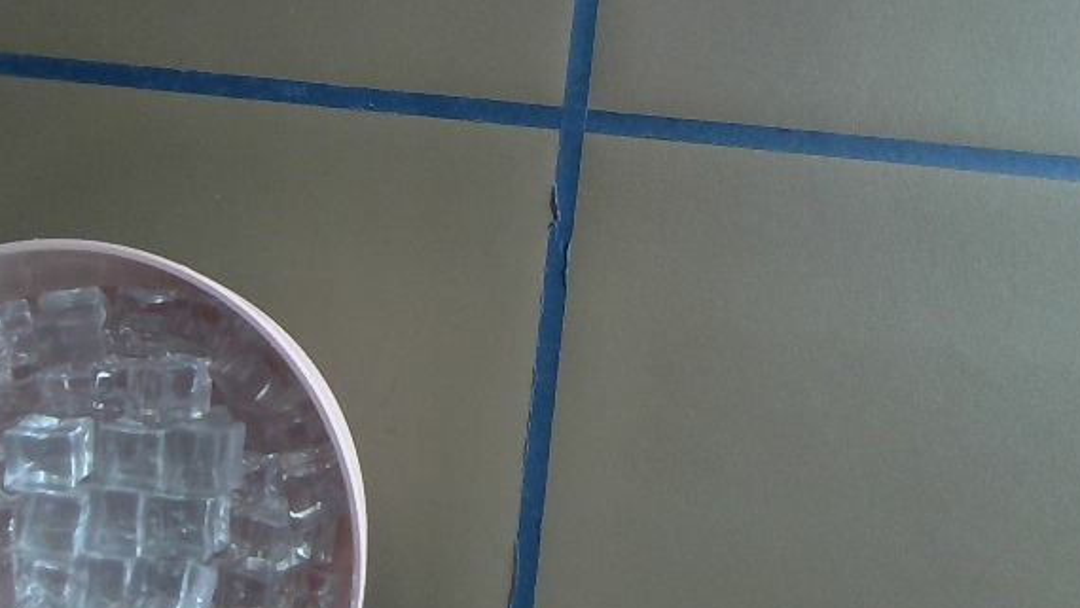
[request] What does the ice seen at (x=48, y=451) measure across?
[reply] I'd put it at 3.1 centimetres.
